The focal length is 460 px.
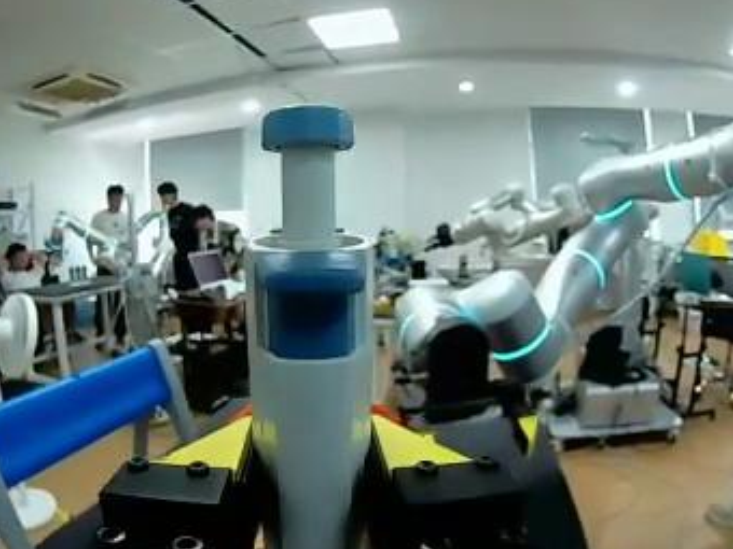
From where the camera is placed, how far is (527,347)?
656mm

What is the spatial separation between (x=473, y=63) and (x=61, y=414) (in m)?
4.054

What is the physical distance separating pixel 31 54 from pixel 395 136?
4.012 m

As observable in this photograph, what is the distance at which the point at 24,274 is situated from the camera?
325.0 cm

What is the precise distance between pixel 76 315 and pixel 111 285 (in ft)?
3.308

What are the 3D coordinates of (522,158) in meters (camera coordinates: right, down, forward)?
(1.902, -1.361, 5.160)

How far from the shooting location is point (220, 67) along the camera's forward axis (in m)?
3.657

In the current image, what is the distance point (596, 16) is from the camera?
2.702m

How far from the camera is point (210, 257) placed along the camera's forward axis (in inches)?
116.48

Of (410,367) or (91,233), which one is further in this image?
(91,233)

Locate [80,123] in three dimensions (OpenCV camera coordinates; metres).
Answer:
(-3.246, -1.731, 4.310)

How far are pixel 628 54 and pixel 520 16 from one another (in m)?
1.386

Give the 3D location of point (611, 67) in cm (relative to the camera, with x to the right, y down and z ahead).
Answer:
(231.9, -183.8, 347.9)

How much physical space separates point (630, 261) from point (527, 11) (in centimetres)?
188.4

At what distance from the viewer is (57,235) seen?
2.514 meters

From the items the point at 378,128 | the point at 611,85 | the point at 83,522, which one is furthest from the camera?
the point at 378,128

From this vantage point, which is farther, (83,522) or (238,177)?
(238,177)

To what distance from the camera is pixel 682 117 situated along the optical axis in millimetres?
4774

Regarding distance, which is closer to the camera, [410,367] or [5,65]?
[410,367]

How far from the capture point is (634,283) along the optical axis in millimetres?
2300

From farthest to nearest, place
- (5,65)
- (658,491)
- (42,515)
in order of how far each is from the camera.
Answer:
(5,65) → (658,491) → (42,515)

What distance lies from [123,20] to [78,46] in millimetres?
575

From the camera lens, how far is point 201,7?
246.0 centimetres
